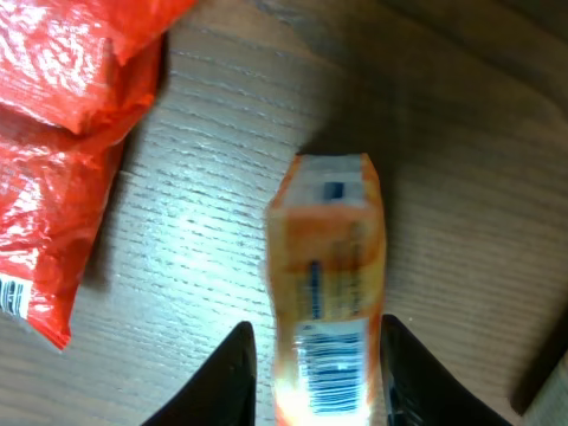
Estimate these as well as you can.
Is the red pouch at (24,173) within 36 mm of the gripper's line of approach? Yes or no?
no

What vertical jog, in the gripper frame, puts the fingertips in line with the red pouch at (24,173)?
up 37 mm

